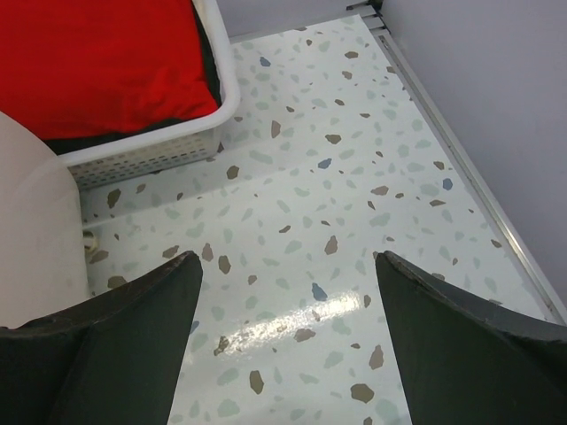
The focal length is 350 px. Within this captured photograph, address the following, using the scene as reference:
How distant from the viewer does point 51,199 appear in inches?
10.46

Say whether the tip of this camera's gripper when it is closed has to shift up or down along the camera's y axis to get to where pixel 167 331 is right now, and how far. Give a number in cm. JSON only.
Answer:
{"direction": "down", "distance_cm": 2.0}

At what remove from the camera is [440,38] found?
456 mm

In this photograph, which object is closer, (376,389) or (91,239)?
(376,389)

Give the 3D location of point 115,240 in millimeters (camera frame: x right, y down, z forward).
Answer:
(-192, 25, 380)

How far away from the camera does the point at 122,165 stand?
0.36 meters

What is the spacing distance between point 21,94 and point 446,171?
430 mm

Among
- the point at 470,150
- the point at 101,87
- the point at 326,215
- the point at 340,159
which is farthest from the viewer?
the point at 470,150

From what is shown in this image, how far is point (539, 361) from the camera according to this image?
55mm

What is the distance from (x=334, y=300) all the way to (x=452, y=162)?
225 millimetres

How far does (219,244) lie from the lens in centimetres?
37.8

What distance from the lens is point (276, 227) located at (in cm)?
38.6

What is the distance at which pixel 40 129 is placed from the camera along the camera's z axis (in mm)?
289

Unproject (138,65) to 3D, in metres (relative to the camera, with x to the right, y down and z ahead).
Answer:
(-0.146, -0.147, 0.333)

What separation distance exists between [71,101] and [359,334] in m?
0.34

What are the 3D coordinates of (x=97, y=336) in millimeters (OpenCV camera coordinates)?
(-41, 25, 74)

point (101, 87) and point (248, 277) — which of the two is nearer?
point (101, 87)

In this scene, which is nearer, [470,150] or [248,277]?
[248,277]

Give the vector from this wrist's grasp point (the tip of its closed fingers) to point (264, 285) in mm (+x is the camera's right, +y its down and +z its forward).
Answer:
(-25, 52, 210)

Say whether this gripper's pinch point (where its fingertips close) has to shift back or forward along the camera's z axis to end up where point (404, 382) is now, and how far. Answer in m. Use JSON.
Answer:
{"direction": "back", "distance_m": 0.029}

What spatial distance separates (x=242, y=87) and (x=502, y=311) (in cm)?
44.6

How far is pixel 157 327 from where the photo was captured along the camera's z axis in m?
0.10

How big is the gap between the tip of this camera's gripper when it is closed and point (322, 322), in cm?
21.6

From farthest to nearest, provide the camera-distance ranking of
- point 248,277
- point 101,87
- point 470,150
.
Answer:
point 470,150
point 248,277
point 101,87

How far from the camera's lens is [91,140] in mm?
313

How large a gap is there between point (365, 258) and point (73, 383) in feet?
1.08

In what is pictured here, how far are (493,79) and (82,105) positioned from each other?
1.398 feet
